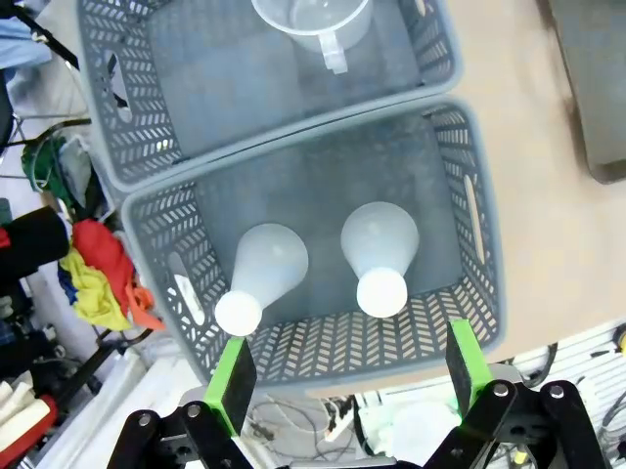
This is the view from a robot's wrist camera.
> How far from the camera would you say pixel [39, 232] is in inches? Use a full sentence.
The estimated depth of pixel [39, 232] from the camera is 40.8 inches.
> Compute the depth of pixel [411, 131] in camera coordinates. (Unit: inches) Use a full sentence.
The camera sees pixel [411, 131] at a depth of 13.8 inches.
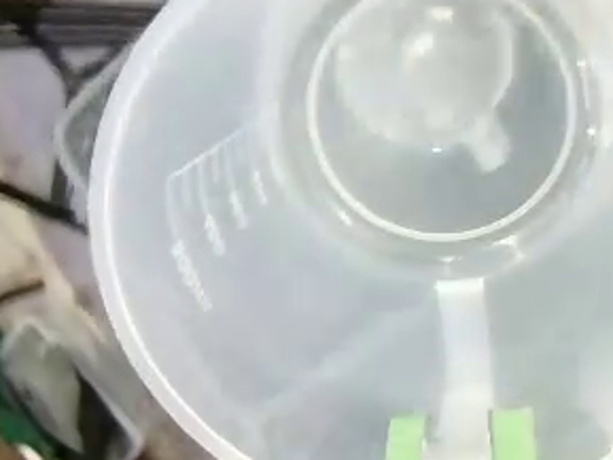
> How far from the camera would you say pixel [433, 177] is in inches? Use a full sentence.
The estimated depth of pixel [433, 177] from the camera is 7.3 inches.
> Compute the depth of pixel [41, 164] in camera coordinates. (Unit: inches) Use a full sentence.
The camera sees pixel [41, 164] at a depth of 68.1 inches.
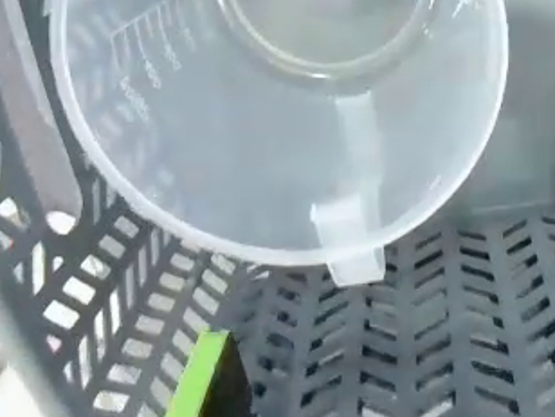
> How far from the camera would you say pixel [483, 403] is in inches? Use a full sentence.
The estimated depth of pixel [483, 403] from the camera is 6.9 inches.
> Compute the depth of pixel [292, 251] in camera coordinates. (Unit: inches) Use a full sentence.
The camera sees pixel [292, 251] at a depth of 6.0 inches.
